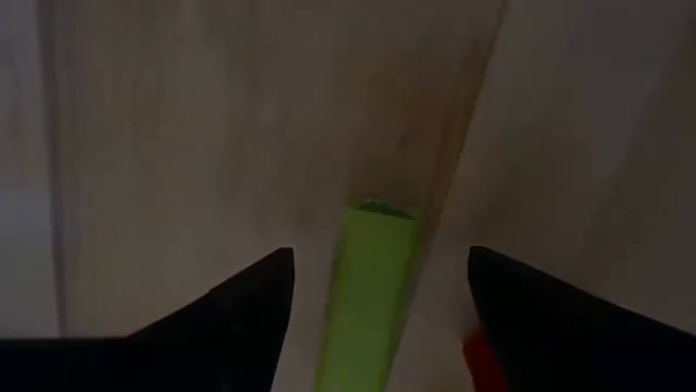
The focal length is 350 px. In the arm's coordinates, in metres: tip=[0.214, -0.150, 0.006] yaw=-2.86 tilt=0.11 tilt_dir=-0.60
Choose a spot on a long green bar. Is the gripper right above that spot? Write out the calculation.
Long green bar: at (370, 289)
Going straight down, the gripper lands at: (382, 249)
Error right in the picture ~ -0.004 m
Error up in the picture ~ -0.015 m
Picture right, in the arm's axes = (cos(yaw), sin(yaw)) = (cos(-2.86), sin(-2.86)) = (-0.961, -0.278)
Picture up, in the arm's axes = (-sin(yaw), cos(yaw)) = (0.278, -0.961)
Move = error right * picture right + error up * picture up = -0.004 * (-0.961, -0.278) + (-0.015) * (0.278, -0.961) = (0.000, 0.016) m
New position = tip + move = (0.214, -0.150) + (0.000, 0.016) = (0.214, -0.134) m
Length of the move = sqrt(0.000**2 + 0.016**2) = 0.016 m
Lined up (within 0.02 m)? 0.016 < 0.02, so yes
